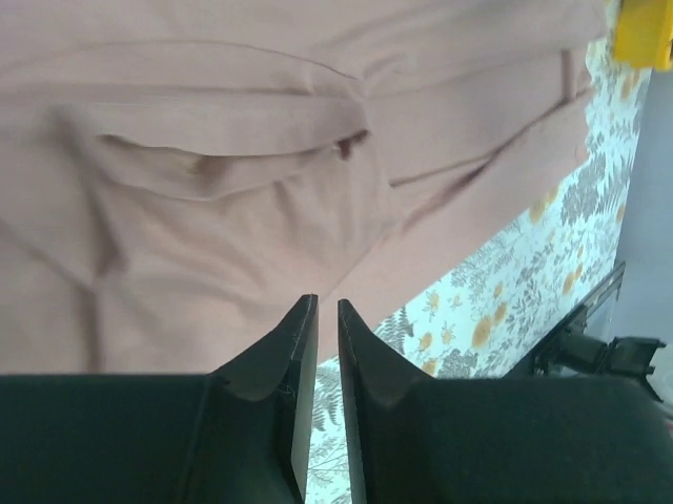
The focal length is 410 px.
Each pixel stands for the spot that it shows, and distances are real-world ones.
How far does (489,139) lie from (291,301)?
26.0 centimetres

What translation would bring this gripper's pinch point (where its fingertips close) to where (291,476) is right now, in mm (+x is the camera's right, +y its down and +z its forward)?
(-6, 27, -66)

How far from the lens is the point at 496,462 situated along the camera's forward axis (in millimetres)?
29

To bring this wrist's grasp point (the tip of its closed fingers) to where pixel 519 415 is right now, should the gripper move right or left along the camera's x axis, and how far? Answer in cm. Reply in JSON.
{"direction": "right", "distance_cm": 1.6}

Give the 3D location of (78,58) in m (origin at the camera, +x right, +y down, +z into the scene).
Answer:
(-0.105, -0.083, 0.171)

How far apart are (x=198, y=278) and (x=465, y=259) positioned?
0.963ft

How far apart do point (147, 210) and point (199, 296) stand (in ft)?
0.169

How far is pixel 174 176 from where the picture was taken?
0.668 ft

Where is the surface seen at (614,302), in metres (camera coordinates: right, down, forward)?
(0.617, 0.102, 0.879)

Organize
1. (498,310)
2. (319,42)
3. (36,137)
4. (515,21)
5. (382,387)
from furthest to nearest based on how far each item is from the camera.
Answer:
(498,310) > (515,21) > (319,42) > (36,137) > (382,387)

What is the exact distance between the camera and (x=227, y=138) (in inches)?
8.05

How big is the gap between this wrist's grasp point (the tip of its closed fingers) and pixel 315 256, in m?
0.134

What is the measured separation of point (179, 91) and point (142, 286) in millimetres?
98

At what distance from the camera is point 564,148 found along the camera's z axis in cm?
49.2

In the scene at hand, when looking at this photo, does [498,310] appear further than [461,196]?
Yes

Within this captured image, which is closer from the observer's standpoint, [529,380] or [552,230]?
[529,380]

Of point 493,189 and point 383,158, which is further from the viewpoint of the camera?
point 493,189

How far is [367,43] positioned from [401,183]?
105mm

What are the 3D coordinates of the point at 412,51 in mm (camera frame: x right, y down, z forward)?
(61, -148, 297)

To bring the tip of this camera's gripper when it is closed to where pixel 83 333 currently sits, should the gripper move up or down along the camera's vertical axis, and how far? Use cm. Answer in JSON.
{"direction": "down", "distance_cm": 2.0}

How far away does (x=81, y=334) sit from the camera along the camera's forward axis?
198 mm

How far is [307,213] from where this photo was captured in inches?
10.34

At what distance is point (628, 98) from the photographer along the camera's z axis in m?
0.623

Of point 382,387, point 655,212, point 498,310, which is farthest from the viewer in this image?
point 655,212

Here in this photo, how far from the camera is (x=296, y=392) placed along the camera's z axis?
0.091m

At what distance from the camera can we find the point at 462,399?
3.1 centimetres

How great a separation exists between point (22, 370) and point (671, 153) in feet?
3.014
